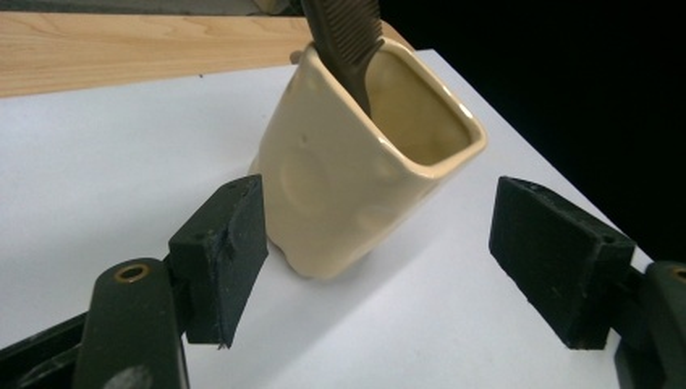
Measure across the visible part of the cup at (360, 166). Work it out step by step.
True size ~ 7.8 cm
Edge pixels: (287, 86), (405, 216)
Apparent size = sqrt((405 - 287)**2 + (216 - 86)**2) = 176 px
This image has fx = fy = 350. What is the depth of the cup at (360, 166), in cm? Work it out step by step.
Distance from the camera = focal length * true size / apparent size = 350 * 7.8 / 176 = 15.5 cm
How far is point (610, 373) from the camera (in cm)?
29.3
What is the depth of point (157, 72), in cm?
28.1
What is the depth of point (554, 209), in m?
0.081
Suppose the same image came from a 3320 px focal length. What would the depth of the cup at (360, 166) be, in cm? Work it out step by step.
Distance from the camera = focal length * true size / apparent size = 3320 * 7.8 / 176 = 147.1 cm
